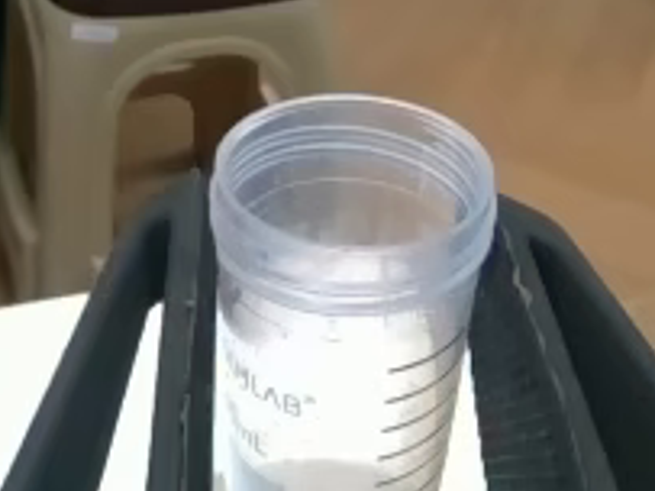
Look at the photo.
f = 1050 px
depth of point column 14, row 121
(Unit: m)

Roughly 1.215 m from the viewpoint.

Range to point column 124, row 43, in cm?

Roughly 97.9 cm.

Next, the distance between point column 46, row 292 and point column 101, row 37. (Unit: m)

I get 0.298 m.

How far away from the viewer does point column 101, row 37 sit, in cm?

That's 97.2 cm.

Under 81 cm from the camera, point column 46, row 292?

no

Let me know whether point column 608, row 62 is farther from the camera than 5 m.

no

